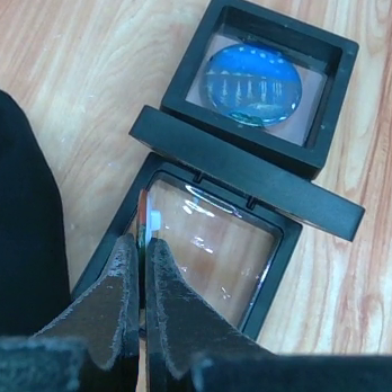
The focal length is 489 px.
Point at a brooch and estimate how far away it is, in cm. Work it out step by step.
Pixel: (252, 83)
Opposite edges: (203, 76), (302, 94)
Size in the image = sqrt((302 - 203)^2 + (94 - 76)^2) = 101 px
Physical size: about 4.4 cm
Distance from the camera = focal length * physical size / size in the image = 489 * 4.4 / 101 = 21.3 cm
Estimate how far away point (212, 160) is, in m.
0.136
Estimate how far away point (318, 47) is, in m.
0.216
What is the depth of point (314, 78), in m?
0.216
